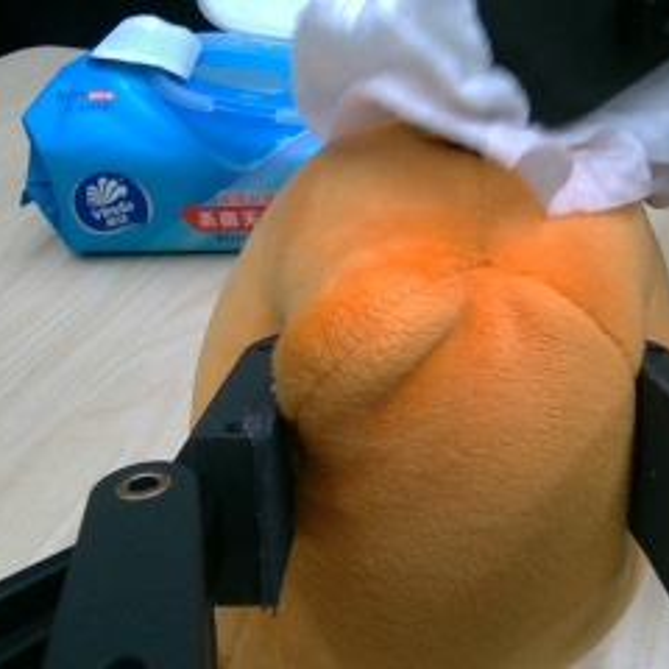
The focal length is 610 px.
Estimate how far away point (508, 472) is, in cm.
7.4
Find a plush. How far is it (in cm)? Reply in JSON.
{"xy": [461, 310], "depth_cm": 7.6}
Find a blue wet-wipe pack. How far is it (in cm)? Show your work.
Location: (165, 151)
Opposite edges: (167, 67), (174, 248)
Apparent size = √((174 − 167)² + (248 − 67)²) = 181 px
Physical size ≈ 8.3 cm
Distance = focal length × physical size ÷ apparent size = 610 × 8.3 ÷ 181 = 28.0 cm
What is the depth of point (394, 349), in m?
0.072
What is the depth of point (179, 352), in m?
0.243
